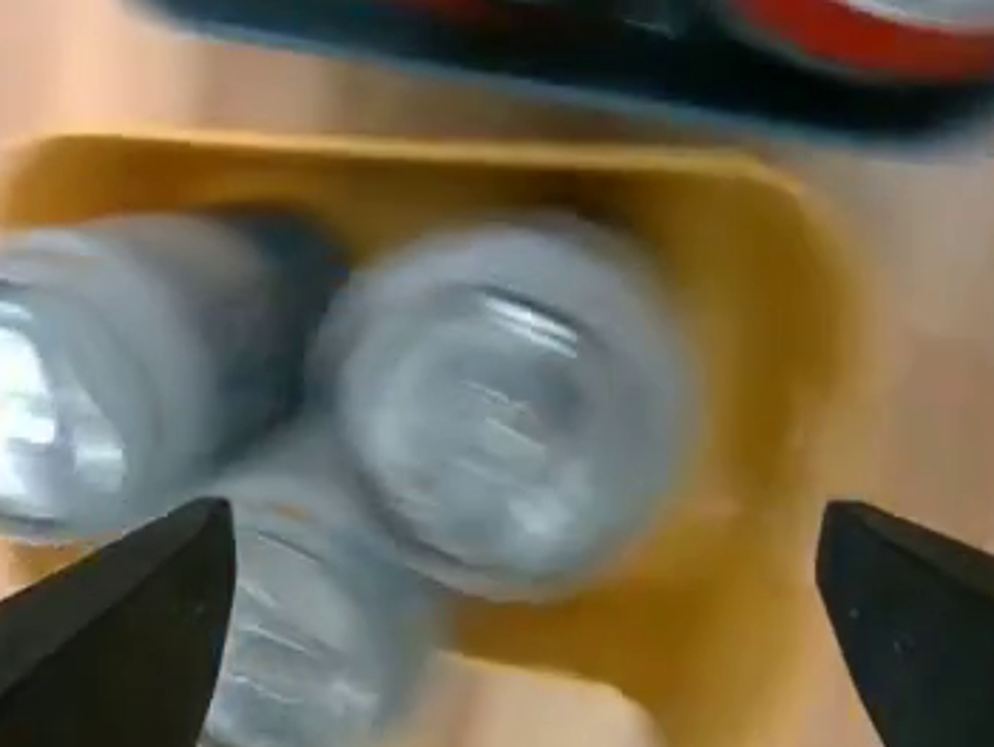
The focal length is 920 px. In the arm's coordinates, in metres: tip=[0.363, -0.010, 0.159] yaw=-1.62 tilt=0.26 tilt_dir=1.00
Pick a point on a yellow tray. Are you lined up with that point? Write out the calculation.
Yellow tray: at (739, 541)
Where the gripper would land: (576, 421)
Offset right in the picture ≈ 0.039 m
Offset up in the picture ≈ -0.066 m
Picture right, in the arm's axes = (cos(yaw), sin(yaw)) = (cos(-1.62), sin(-1.62)) = (-0.049, -0.999)
Picture up, in the arm's axes = (-sin(yaw), cos(yaw)) = (0.999, -0.049)
Move = offset right × picture right + offset up × picture up = 0.039 × (-0.049, -0.999) + (-0.066) × (0.999, -0.049) = (-0.068, -0.036) m
Target = tip + move = (0.363, -0.010) + (-0.068, -0.036) = (0.295, -0.046) m
Length of the move = √((-0.068)² + (-0.036)²) = 0.077 m
Lined up (within 0.02 m)? 0.077 ≥ 0.02, so no
